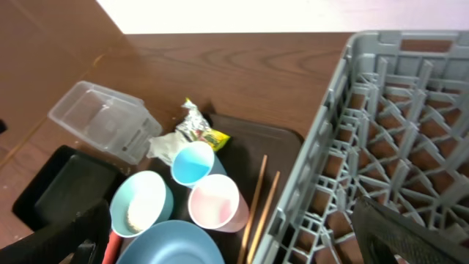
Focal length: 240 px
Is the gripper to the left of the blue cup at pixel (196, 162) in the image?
No
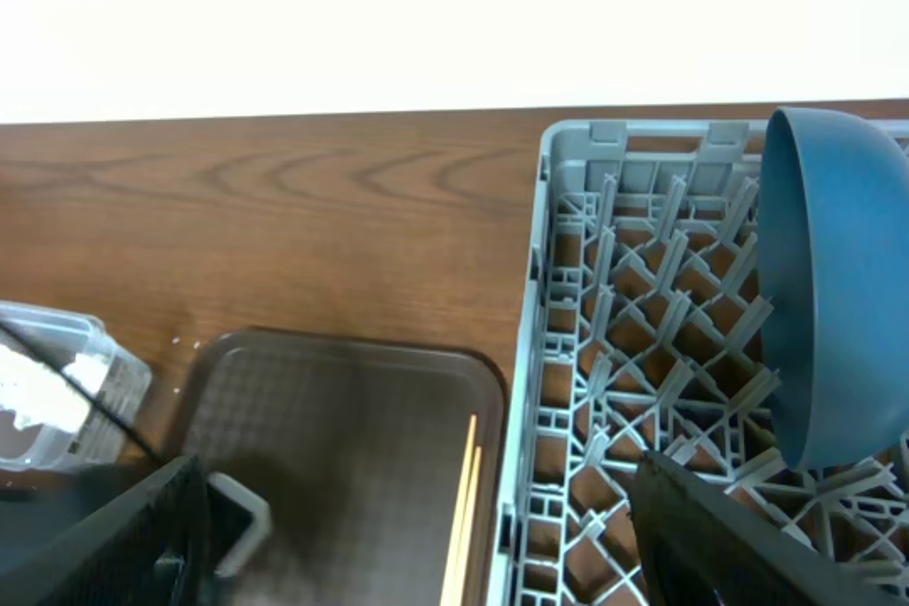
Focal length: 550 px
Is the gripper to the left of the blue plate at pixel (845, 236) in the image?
Yes
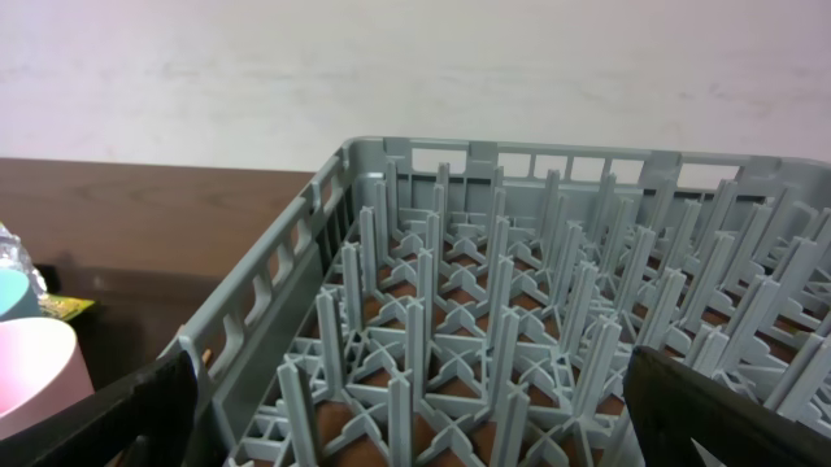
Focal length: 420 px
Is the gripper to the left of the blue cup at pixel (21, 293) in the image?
No
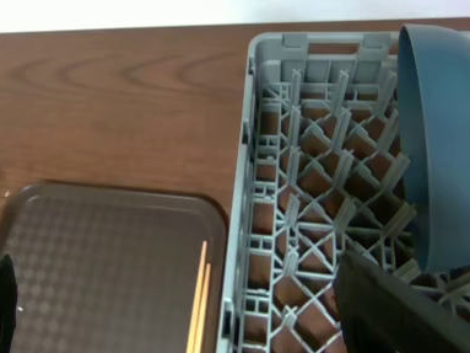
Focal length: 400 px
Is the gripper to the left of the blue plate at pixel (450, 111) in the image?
Yes
